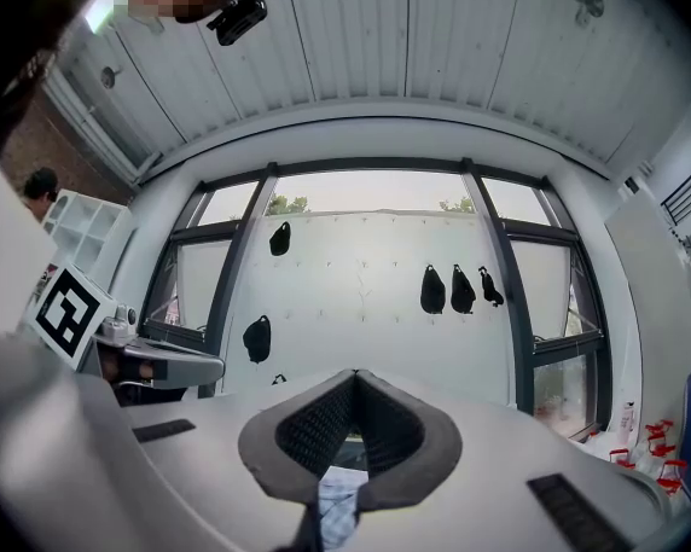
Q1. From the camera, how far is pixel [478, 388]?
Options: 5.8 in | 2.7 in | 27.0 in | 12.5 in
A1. 27.0 in

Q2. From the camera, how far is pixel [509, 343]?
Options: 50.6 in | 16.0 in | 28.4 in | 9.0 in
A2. 28.4 in

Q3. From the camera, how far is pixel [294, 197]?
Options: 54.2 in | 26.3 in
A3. 54.2 in

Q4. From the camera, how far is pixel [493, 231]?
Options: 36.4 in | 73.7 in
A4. 36.4 in

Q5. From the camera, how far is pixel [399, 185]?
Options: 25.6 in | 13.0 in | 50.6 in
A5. 50.6 in

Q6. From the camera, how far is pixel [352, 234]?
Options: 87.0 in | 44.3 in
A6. 44.3 in

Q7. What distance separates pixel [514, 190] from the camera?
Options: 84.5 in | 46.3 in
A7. 46.3 in

